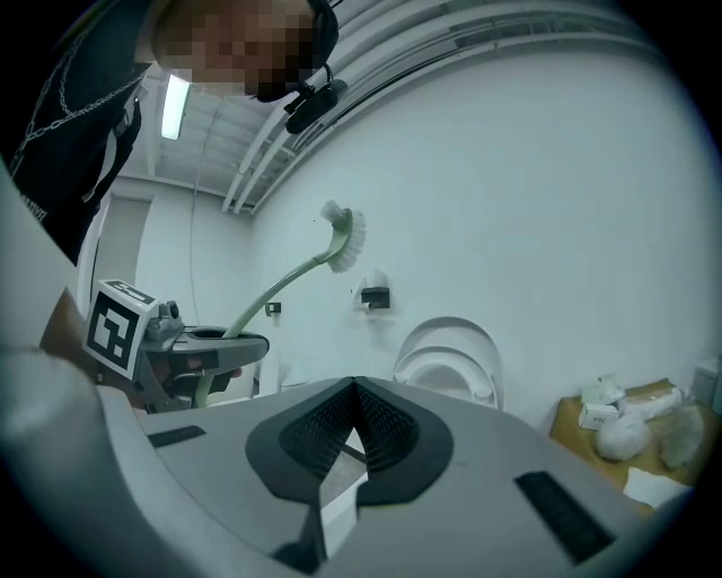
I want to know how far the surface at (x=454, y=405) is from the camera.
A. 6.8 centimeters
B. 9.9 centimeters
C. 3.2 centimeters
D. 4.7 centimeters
A

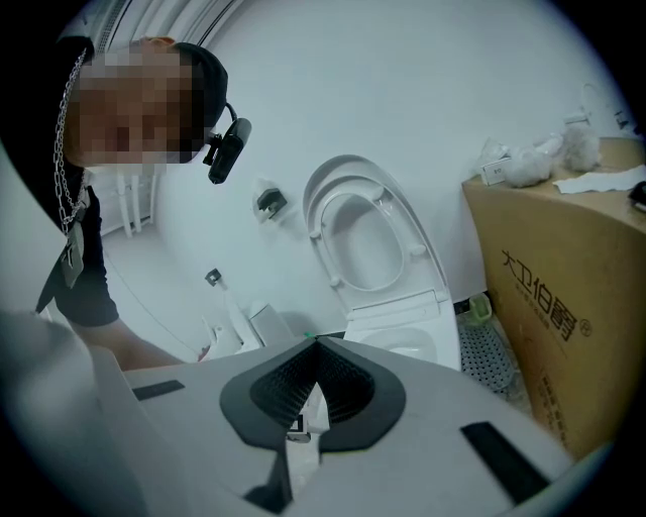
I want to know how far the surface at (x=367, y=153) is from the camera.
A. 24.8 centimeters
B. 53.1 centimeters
B

